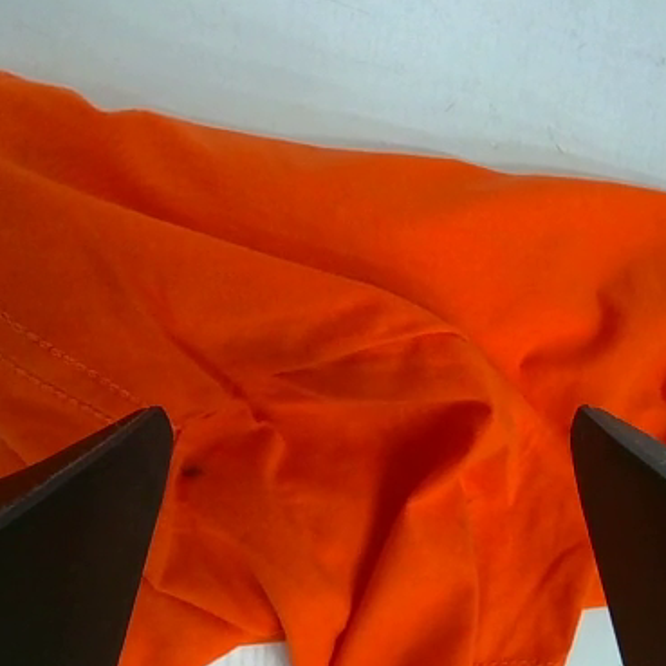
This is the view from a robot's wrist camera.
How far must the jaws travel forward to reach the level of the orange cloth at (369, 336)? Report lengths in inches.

1.7in ahead.

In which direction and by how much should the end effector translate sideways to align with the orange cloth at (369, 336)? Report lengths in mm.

Estimate: 21mm right.

